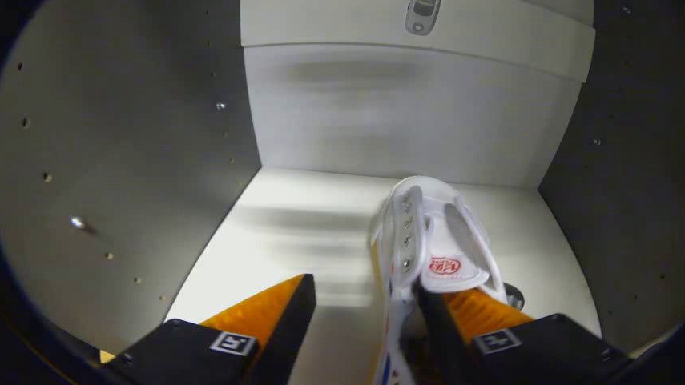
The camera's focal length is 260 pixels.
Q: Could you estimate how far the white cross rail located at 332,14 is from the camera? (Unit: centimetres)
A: 17.2 centimetres from the camera.
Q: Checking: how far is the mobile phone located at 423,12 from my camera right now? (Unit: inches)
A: Maybe 6.2 inches.
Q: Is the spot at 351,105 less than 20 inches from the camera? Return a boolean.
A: True
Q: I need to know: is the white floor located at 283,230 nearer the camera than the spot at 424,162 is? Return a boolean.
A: True
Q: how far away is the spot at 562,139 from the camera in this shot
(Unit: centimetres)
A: 20.4 centimetres, roughly.
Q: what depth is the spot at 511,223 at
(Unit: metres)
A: Close to 0.222 metres.
